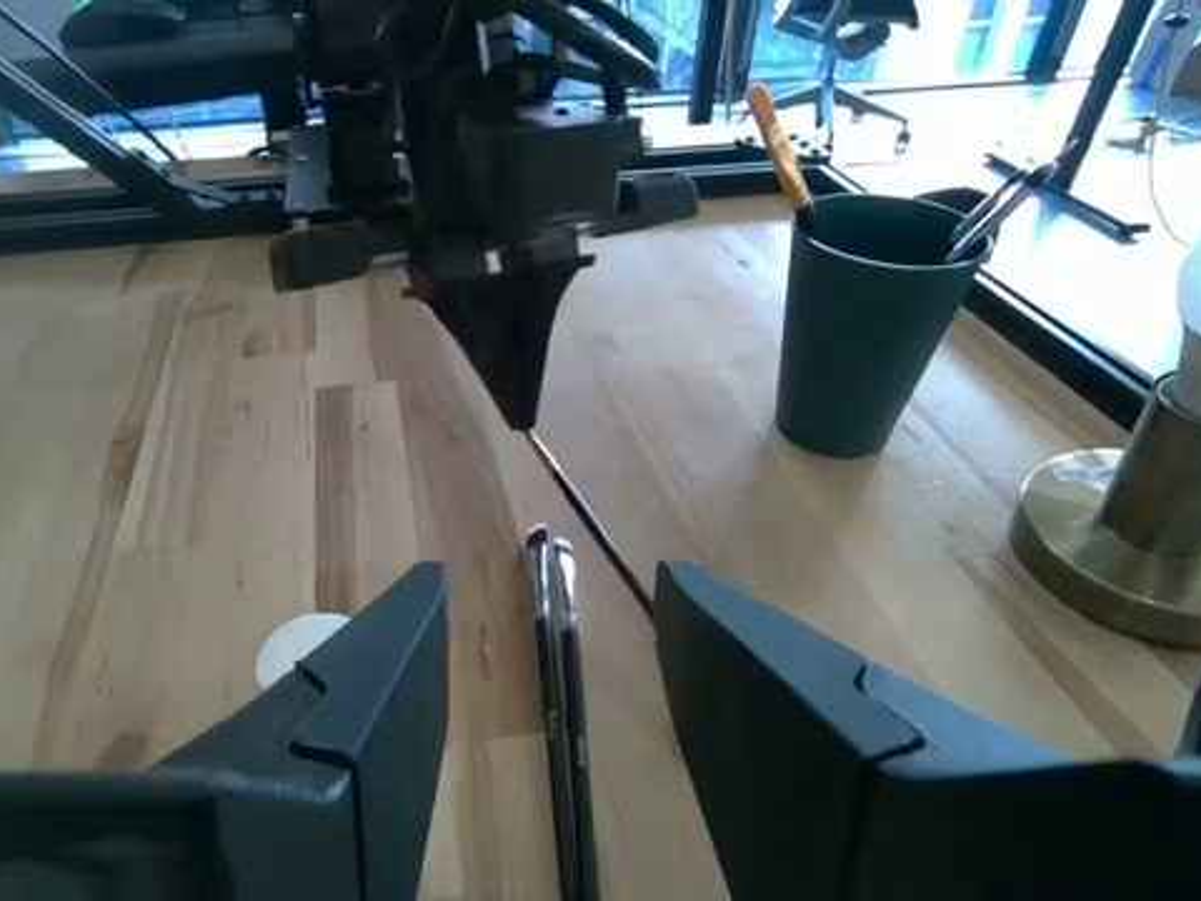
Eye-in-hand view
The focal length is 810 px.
The longest visible dimension of the dark cup @ <876, 296> is 0.122 metres.
The breadth of the dark cup @ <876, 296> is about 0.070 metres.
The range from the camera to the dark cup @ <876, 296> is 0.333 metres.
